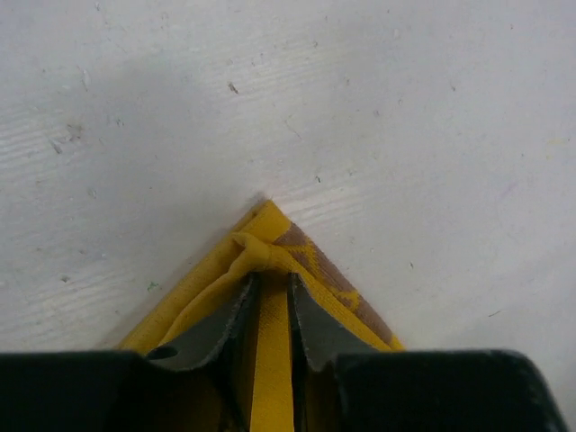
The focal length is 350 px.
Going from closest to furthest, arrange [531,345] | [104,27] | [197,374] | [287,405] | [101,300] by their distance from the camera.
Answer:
[197,374] → [104,27] → [101,300] → [287,405] → [531,345]

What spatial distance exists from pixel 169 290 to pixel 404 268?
119 millimetres

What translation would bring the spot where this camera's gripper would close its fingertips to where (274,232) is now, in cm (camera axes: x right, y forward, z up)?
(0.0, 0.3, 1.9)

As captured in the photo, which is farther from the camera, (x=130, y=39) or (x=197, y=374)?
(x=130, y=39)

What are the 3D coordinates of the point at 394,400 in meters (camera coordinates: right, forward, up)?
(0.009, 0.031, -0.016)

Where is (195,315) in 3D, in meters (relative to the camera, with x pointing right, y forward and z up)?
(-0.040, 0.143, -0.039)

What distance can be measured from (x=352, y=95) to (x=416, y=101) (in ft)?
0.110

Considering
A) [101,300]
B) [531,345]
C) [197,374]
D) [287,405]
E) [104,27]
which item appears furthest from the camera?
[531,345]

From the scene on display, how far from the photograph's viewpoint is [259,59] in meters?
0.136

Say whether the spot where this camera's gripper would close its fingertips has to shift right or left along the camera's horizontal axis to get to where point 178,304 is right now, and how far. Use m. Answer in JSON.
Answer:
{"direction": "left", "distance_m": 0.040}

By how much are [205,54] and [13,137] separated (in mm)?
72

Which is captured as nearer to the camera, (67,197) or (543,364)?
(67,197)

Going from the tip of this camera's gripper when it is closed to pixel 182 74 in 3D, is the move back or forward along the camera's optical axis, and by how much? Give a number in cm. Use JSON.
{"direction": "back", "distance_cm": 1.9}

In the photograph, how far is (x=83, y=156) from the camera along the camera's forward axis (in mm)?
126

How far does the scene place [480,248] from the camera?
202 millimetres

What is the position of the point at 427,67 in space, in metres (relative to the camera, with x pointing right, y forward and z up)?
(0.062, 0.160, 0.070)

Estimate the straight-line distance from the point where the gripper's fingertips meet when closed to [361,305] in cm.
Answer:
5.8

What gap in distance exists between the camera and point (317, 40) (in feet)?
0.464

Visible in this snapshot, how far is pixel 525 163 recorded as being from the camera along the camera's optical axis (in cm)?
19.5

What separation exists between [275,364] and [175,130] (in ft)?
0.376

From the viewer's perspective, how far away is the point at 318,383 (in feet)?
0.147

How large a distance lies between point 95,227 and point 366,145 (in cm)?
11.9

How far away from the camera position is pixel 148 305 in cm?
14.8

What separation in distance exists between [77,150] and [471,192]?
18.5 cm

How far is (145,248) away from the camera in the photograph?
142 millimetres

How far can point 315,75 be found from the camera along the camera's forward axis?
5.69 inches

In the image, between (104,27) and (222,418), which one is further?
(104,27)
